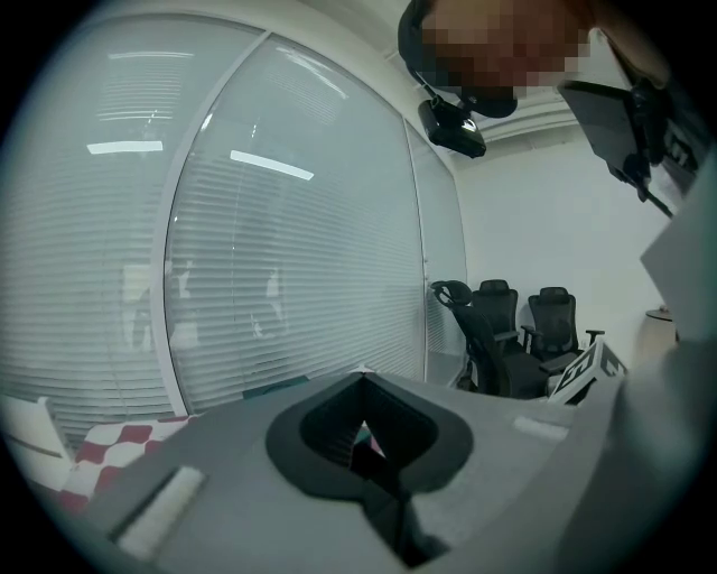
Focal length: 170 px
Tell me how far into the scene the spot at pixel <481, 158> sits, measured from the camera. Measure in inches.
60.2
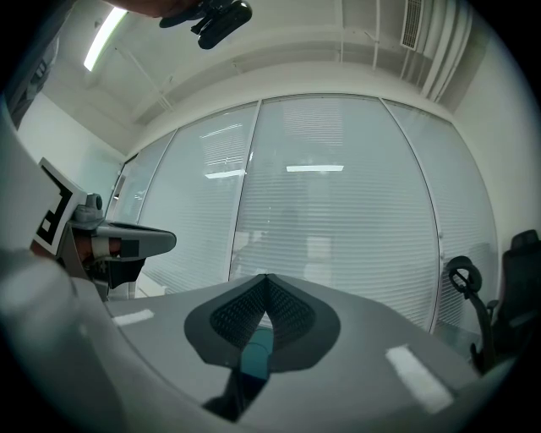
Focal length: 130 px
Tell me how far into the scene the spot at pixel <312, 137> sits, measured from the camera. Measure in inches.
25.9
